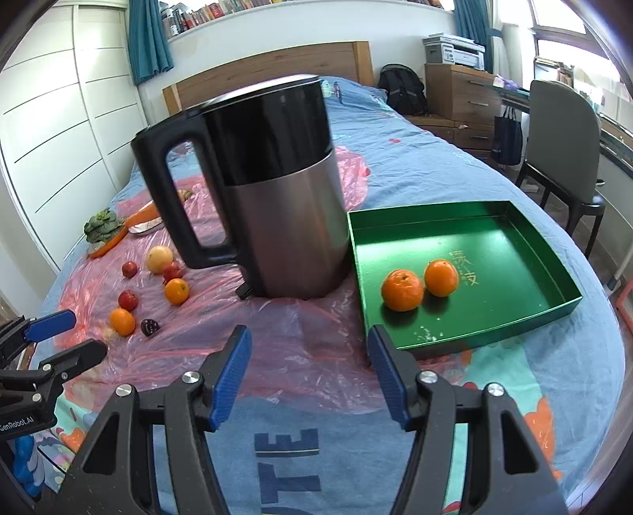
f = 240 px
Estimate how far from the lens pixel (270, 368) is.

22 centimetres.

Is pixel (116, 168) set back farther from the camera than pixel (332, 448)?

Yes.

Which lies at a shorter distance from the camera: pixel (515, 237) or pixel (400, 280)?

Pixel (400, 280).

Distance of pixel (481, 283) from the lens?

25 centimetres.

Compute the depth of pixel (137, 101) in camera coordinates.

126 centimetres.

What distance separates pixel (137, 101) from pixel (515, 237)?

237 centimetres.

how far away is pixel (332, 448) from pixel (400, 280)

17 centimetres.

